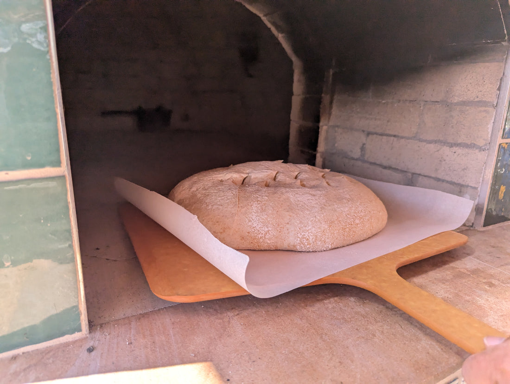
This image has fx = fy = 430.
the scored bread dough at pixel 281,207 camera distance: 53.3 cm
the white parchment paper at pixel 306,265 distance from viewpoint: 49.0 cm
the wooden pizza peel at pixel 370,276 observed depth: 46.4 cm
